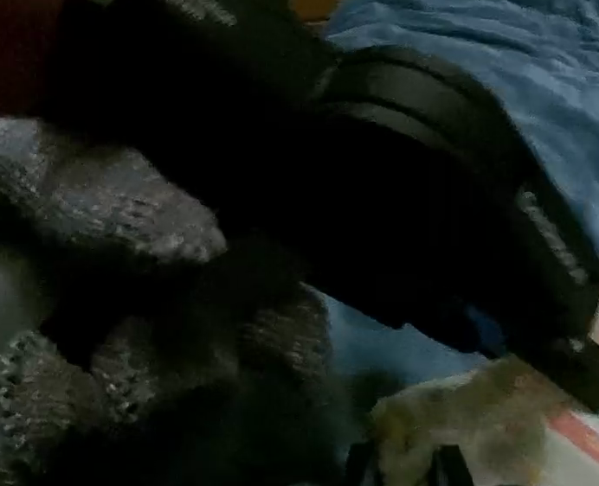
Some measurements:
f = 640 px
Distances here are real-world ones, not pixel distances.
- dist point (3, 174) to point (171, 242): 0.032 m
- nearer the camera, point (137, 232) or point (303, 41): point (137, 232)
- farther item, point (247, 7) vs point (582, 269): point (582, 269)
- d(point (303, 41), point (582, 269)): 0.080 m
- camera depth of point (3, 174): 0.099 m
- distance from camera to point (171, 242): 0.100 m
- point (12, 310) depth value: 0.104 m
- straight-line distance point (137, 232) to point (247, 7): 0.046 m
